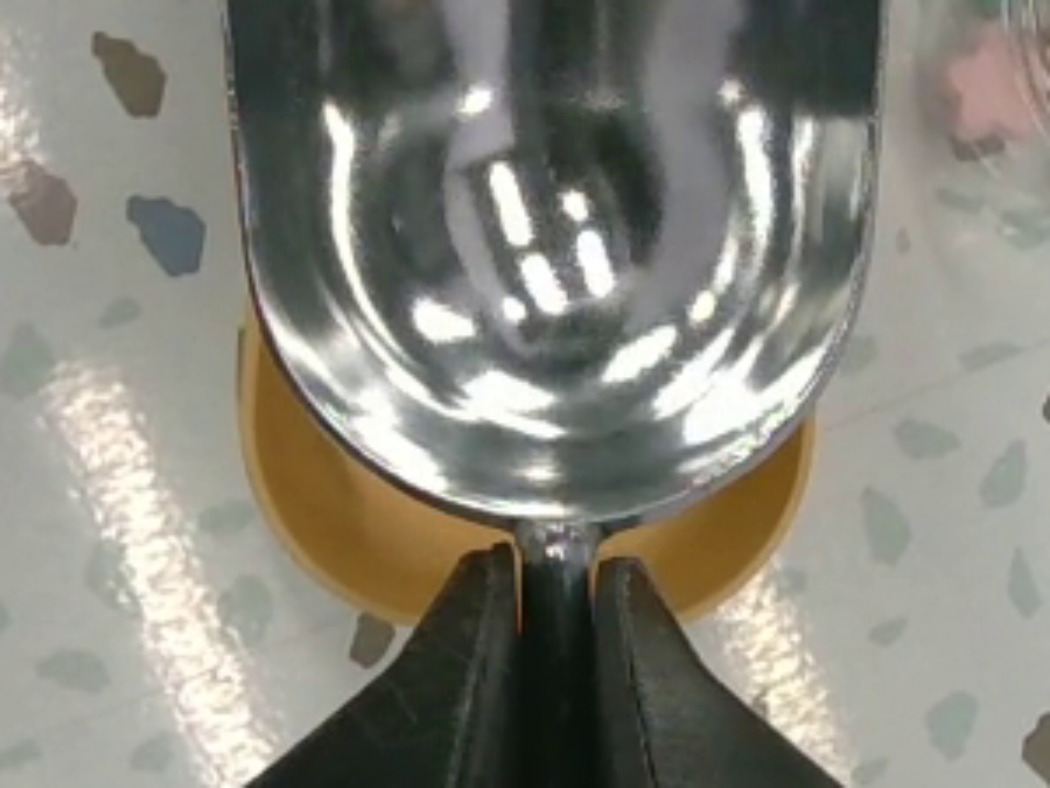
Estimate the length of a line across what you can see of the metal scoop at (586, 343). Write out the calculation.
Actual size ≈ 5.6 cm
Edges: (274, 343), (841, 343)
Size in the image = 841 - 274 = 567 px
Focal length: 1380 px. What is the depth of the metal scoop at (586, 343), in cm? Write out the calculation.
Distance = focal length · actual size / size in the image = 1380 · 5.6 / 567 = 13.6 cm
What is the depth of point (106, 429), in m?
0.278
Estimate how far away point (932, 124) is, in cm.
29.2
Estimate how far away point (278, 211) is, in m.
0.135
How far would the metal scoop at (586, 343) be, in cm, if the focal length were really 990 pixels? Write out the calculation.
Distance = focal length · actual size / size in the image = 990 · 5.6 / 567 = 9.8 cm
